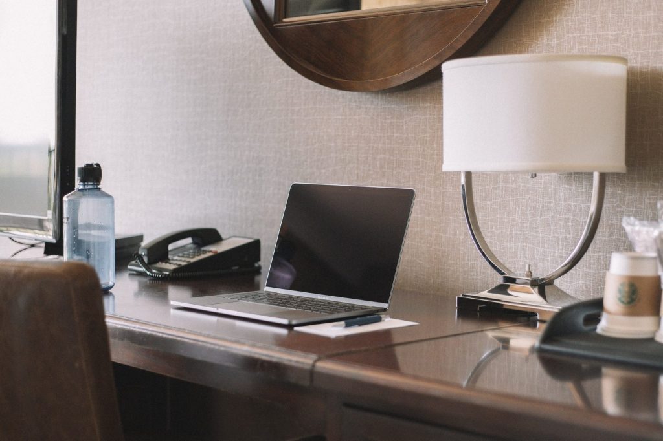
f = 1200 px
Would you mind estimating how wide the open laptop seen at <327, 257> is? 26 cm
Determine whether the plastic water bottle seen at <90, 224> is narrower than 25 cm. yes
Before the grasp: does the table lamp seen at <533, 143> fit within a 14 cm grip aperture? no
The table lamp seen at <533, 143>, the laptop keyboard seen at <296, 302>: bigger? the table lamp
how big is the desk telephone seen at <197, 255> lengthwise 28 cm
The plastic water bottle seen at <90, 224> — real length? 25 cm
